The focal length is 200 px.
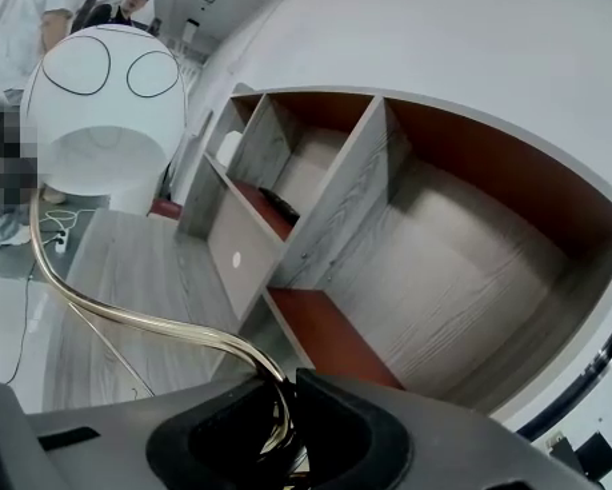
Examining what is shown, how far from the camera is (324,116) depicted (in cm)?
37.2

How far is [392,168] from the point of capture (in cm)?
27.1

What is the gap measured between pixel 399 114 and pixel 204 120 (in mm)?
1562

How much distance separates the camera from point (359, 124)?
0.680ft

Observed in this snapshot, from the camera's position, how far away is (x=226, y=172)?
450mm

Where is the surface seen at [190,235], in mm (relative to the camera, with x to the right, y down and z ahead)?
(-483, -47, 772)

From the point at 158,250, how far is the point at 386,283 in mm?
693

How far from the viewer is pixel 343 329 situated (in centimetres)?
28.3

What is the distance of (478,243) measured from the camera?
214 mm

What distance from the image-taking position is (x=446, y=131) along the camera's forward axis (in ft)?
0.572

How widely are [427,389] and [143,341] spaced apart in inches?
20.89

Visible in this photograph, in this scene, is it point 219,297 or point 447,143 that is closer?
point 447,143

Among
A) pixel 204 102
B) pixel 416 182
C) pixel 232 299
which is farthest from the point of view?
pixel 204 102

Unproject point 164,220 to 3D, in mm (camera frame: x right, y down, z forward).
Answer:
(-600, -115, 753)

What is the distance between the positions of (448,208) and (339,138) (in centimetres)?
26.8

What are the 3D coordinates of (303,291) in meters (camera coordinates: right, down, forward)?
(-0.004, 0.074, 0.313)

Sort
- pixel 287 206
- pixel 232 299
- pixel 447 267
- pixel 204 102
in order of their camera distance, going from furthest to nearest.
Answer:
pixel 204 102, pixel 232 299, pixel 287 206, pixel 447 267

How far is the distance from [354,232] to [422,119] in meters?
0.176

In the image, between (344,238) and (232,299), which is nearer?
(344,238)

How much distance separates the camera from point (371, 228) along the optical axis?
1.051ft

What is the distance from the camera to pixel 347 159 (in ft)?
0.715

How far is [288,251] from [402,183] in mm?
204
